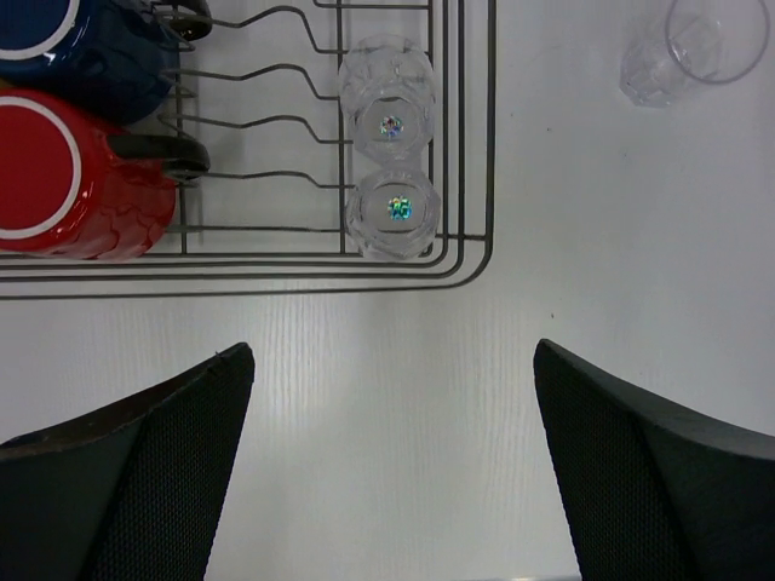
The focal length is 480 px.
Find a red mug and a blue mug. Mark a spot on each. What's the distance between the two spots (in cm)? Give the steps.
Red mug: pixel (87, 187), depth: about 23.4 cm
Blue mug: pixel (95, 53), depth: about 24.3 cm
Difference in the image plane: about 7.1 cm
Depth difference = 24.3 - 23.4 = 0.9 cm
Total distance = sqrt(difference in the image plane^2 + depth difference^2) = sqrt(7.1^2 + 0.9^2) = 7.2 cm
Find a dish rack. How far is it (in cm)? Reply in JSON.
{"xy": [257, 230], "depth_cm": 34.3}
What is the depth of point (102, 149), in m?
0.239
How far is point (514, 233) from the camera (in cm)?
35.0
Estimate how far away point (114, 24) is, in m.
0.246
